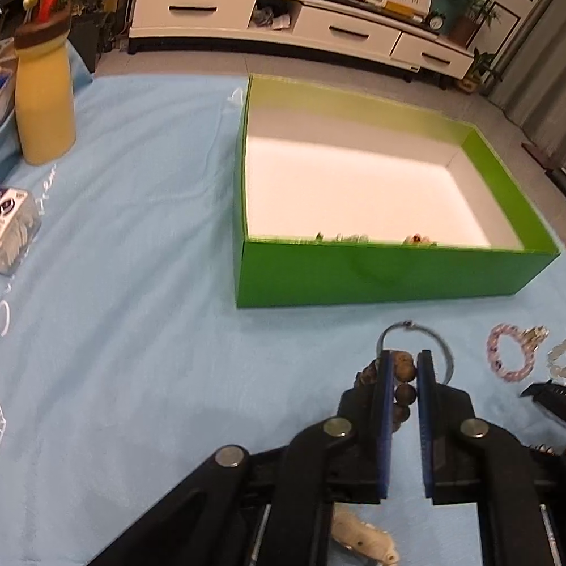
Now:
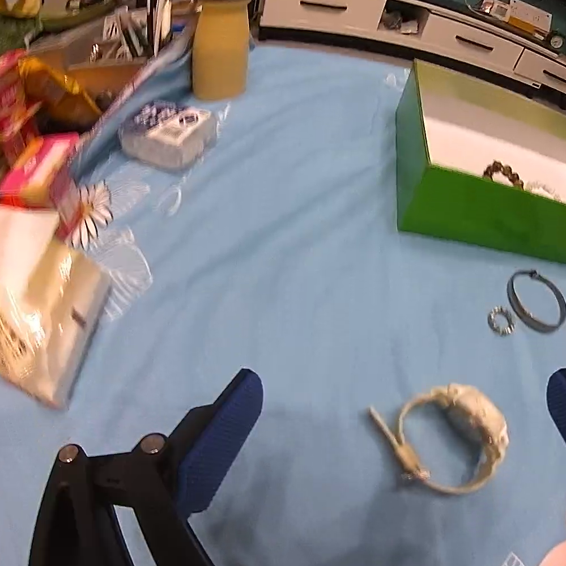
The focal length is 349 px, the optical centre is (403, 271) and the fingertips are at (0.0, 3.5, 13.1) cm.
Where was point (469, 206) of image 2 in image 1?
[316, 265]
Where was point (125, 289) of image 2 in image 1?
out of view
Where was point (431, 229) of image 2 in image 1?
[277, 299]
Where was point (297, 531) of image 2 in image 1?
out of view
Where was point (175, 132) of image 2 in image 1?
out of view
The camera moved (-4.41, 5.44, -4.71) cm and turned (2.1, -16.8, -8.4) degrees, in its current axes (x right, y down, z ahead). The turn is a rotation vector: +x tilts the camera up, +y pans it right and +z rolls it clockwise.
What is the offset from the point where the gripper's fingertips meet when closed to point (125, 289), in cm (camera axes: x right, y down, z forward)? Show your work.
In image 1: out of view, so can't triangulate
Depth by eye ≈ 17.8 cm
Right of the camera ≈ -18.6 cm
Down from the camera ≈ 1.2 cm
From the fingertips = (right, down, depth) - fingertips = (-18.6, 1.2, 17.8) - (0.0, 3.5, 13.1) = (-18.6, -2.3, 4.7) cm
Between the fingers? no
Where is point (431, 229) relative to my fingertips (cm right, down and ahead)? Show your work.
In image 1: (277, 299)
Lens distortion: small
Without the rotation = (277, 299) rotated by (-2.1, 16.8, 8.4) degrees = (380, 299)
Parallax in y = 299 - 229 = 70 px
Pixels from centre = 299 - 271 = 28 px
Depth = (focal length × move down - pixels from centre × move ahead) / parallax = (349 × 5.44 - 28 × (-4.71)) / 70 = (1898.56 - (-131.88)) / 70 = 2030.44 / 70 = 29.0 cm
Right of the camera = (x - centre x) × depth / focal length = (431 - 403) × 29.0 / 349 = 2.3 cm
Down from the camera = (y - centre y) × depth / focal length = (229 - 271) × 29.0 / 349 = -3.5 cm
From the fingertips = (right, down, depth) - fingertips = (2.3, -3.5, 29.0) - (0.0, 3.5, 13.1) = (2.3, -7.0, 15.9) cm
Between the fingers? no
